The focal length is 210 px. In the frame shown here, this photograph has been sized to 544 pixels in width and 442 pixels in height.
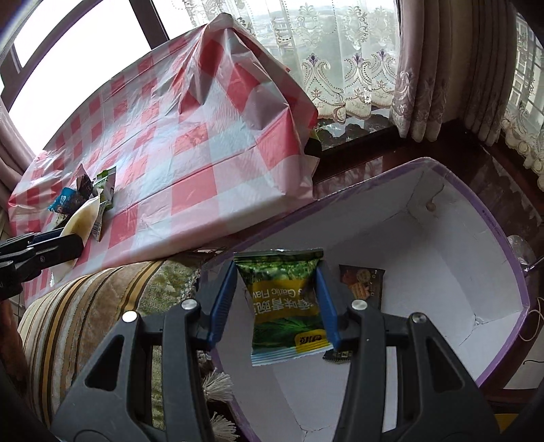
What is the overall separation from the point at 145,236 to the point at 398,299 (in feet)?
1.040

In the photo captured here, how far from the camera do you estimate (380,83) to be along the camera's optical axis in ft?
2.771

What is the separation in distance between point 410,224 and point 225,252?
269 mm

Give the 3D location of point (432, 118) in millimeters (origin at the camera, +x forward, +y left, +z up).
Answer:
(732, -767, 451)

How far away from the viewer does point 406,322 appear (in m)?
0.064

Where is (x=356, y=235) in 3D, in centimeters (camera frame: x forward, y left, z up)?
(28.7, -11.8, -3.5)

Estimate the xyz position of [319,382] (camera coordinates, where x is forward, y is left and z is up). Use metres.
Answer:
(0.189, -0.054, -0.211)

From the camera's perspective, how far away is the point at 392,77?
79.2 centimetres

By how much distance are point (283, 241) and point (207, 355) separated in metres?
0.138

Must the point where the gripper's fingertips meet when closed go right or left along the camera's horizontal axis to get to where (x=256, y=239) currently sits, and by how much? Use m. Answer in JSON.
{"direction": "left", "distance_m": 0.020}

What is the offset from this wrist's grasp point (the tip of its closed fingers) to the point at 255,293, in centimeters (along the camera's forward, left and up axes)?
(-2.3, 1.2, -0.8)

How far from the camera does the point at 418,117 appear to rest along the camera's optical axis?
75.3 centimetres

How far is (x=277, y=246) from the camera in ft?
0.737

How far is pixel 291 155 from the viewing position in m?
0.194

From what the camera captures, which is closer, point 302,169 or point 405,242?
point 302,169

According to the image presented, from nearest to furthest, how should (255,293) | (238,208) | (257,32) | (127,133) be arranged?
(255,293) < (238,208) < (127,133) < (257,32)

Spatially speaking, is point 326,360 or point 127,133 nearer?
point 326,360

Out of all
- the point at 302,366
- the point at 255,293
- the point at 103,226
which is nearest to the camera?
the point at 255,293

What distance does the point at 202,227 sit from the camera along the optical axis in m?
0.182

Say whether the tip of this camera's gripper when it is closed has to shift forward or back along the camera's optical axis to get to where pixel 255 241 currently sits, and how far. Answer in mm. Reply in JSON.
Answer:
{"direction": "forward", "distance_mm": 74}

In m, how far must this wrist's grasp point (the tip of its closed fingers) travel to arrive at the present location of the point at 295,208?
0.077

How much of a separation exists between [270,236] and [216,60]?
287 mm

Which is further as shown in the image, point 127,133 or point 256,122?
point 127,133

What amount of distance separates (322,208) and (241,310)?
0.529ft

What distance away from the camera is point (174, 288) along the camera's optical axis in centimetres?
15.8

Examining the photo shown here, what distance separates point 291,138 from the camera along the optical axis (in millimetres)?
201
